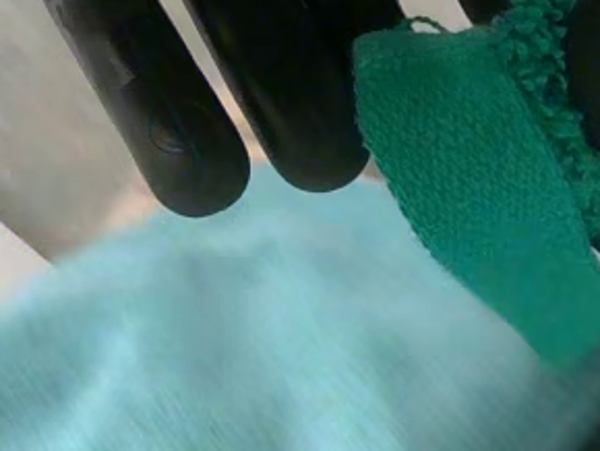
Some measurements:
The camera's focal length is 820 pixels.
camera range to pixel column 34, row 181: 74.0 centimetres
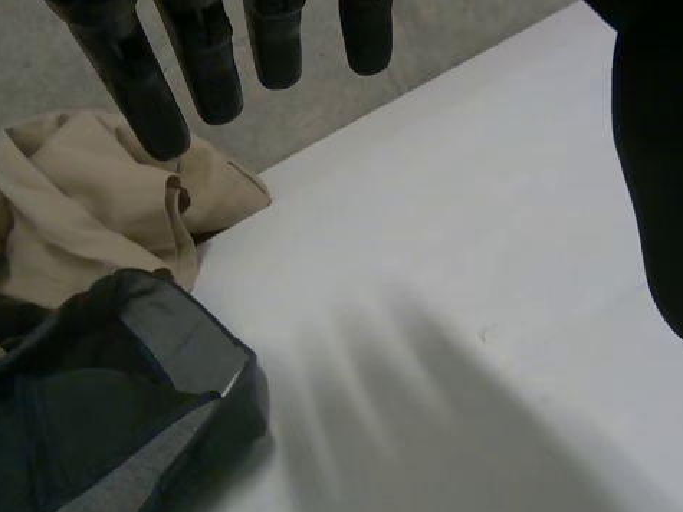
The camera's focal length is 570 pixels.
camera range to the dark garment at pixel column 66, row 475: 22.6 centimetres
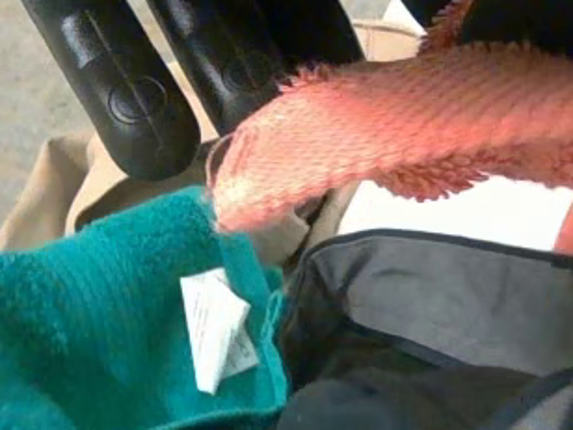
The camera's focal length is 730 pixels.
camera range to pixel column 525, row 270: 23.6 centimetres
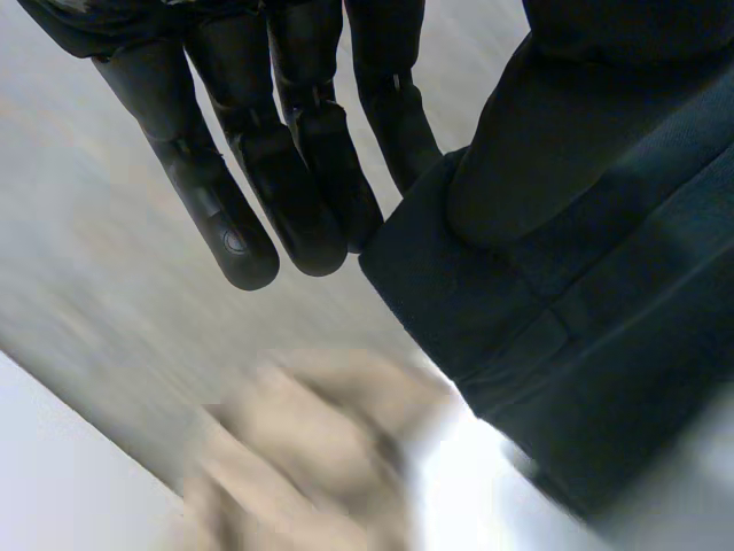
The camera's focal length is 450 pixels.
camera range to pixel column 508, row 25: 56.4 centimetres
